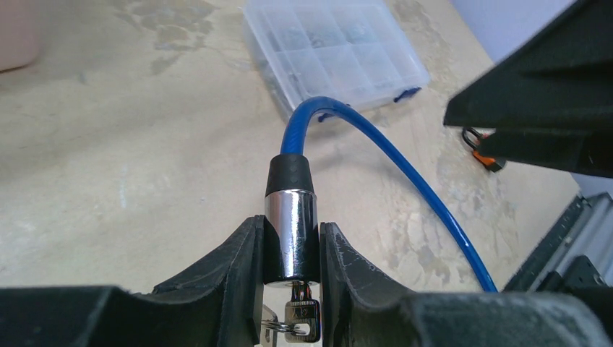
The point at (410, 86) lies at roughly 36.5cm from the camera.
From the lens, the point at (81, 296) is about 3.3cm away.
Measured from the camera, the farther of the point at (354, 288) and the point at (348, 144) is the point at (348, 144).
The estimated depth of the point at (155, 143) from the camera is 25.5cm.
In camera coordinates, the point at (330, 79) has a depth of 31.1cm.
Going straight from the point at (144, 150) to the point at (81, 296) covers 24.6cm.
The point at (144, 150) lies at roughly 24.9cm from the camera.
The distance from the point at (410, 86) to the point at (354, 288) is 33.8cm.
